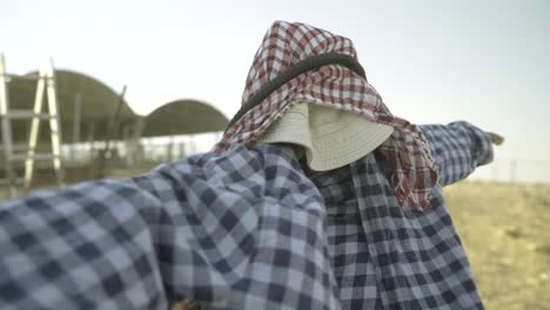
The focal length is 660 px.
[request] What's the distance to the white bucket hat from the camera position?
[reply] Relative to the camera, the white bucket hat sits at a depth of 138cm.
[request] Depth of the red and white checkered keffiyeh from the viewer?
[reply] Relative to the camera, the red and white checkered keffiyeh sits at a depth of 140cm.
